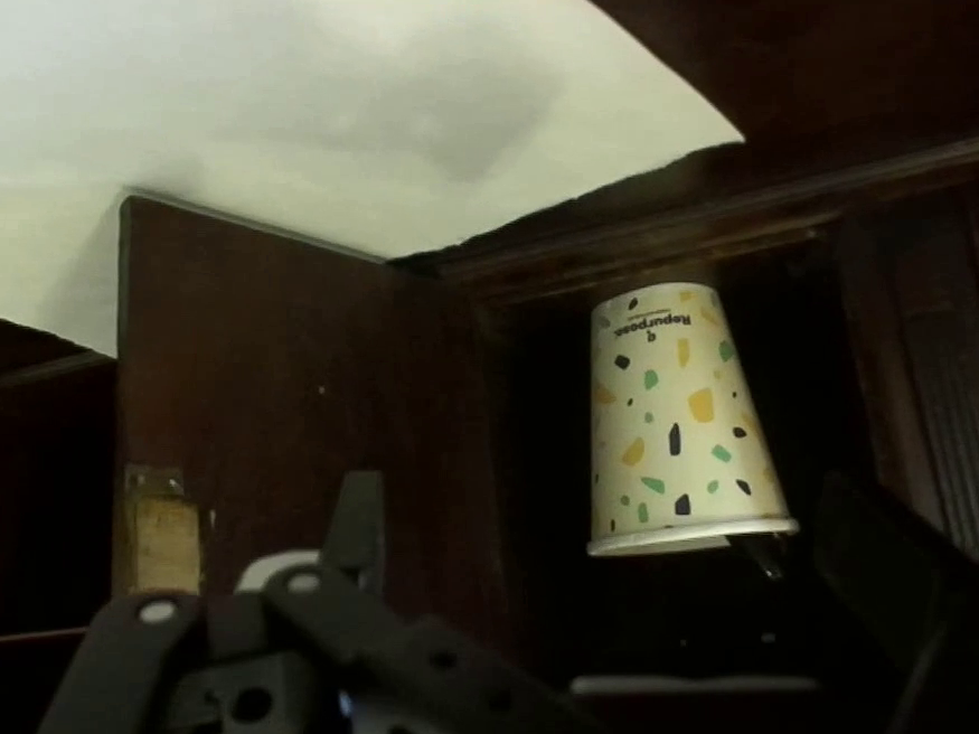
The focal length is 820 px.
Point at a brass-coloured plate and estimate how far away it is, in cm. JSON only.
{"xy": [166, 540], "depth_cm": 22.9}
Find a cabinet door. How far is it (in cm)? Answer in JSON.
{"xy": [256, 368], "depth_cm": 27.4}
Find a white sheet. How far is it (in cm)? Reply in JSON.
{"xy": [66, 86], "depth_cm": 22.3}
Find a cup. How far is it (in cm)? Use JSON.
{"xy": [671, 423], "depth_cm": 33.4}
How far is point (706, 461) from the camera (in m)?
0.33
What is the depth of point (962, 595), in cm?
11.5
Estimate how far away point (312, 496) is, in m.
0.28
